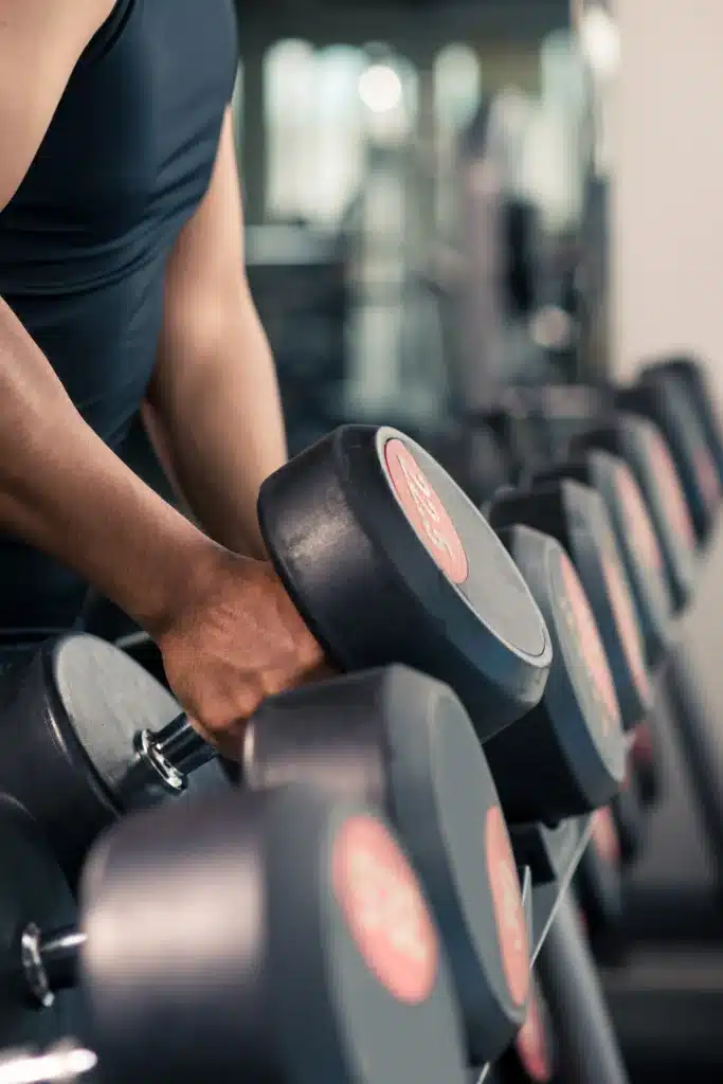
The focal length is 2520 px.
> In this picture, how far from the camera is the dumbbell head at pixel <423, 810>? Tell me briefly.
The camera is 124 cm from the dumbbell head at pixel <423, 810>.
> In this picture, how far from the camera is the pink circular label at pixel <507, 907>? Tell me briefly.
The camera is 134 cm from the pink circular label at pixel <507, 907>.
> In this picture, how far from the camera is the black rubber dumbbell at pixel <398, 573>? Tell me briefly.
The camera is 134 cm from the black rubber dumbbell at pixel <398, 573>.
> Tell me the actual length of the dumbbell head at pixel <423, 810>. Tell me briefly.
It comes to about 19 cm.
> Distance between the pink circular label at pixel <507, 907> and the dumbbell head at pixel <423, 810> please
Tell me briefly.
The distance is about 13 cm.
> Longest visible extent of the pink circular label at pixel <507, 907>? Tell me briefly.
I'd guess 11 cm.
